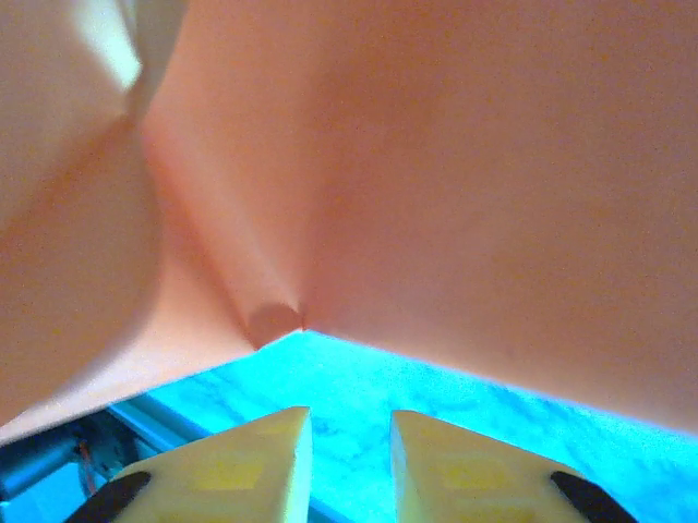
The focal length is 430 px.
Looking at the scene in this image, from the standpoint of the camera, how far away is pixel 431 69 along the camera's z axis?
103mm

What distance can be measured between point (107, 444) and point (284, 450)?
334 mm

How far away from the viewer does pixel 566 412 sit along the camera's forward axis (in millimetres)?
114

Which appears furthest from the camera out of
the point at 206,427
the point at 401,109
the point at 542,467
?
the point at 206,427

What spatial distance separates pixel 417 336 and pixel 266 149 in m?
0.077

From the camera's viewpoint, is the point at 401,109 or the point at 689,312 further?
the point at 401,109

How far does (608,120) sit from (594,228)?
2.3cm

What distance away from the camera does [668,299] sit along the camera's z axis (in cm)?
9.1

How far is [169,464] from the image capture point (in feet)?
0.219

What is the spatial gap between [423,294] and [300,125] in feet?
0.205

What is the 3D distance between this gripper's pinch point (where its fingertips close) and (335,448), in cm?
9.3

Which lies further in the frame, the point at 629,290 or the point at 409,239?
the point at 409,239

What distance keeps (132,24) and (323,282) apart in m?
0.117

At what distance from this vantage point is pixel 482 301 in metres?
0.116

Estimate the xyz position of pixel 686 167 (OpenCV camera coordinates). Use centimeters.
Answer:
(6.5, -1.9, 8.2)

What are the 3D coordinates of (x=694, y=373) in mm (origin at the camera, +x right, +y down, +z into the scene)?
(75, 24, 93)

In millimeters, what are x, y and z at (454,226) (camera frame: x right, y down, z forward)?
(28, -10, 114)

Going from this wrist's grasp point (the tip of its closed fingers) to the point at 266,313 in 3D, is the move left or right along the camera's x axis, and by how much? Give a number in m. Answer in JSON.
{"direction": "left", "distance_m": 0.032}

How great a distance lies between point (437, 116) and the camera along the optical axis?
0.106 metres

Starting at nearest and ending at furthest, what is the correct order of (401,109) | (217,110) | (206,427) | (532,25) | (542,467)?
1. (542,467)
2. (532,25)
3. (401,109)
4. (217,110)
5. (206,427)

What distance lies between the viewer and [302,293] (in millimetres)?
155

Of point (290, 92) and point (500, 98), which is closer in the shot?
point (500, 98)

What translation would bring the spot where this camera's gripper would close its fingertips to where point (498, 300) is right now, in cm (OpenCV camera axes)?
(3.9, -2.7, 2.0)

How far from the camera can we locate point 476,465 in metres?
0.072

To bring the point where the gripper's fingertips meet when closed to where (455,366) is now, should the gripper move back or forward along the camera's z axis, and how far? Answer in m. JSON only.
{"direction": "forward", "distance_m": 0.036}

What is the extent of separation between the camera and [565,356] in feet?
0.355
